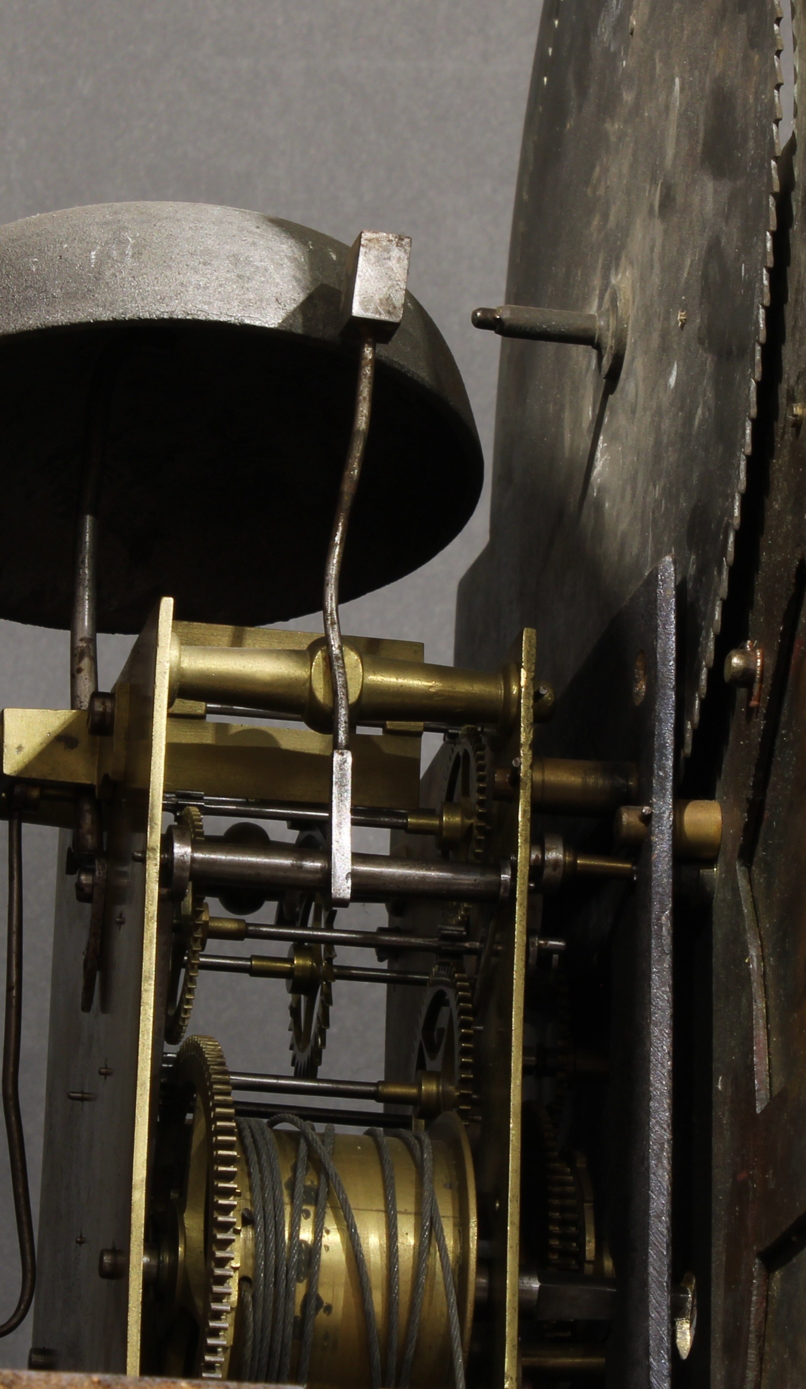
how far is it the saw-tooth edged wheel at pixel (x=197, y=1220) to pixel (x=300, y=400)
Round it. -> About 18 cm apart.
Would you say the saw-tooth edged wheel at pixel (x=197, y=1220) lies more than 40 cm from where the camera is? Yes or no? -> Yes
depth from camera for pixel (x=300, y=400)
Round it. -> 61 cm.
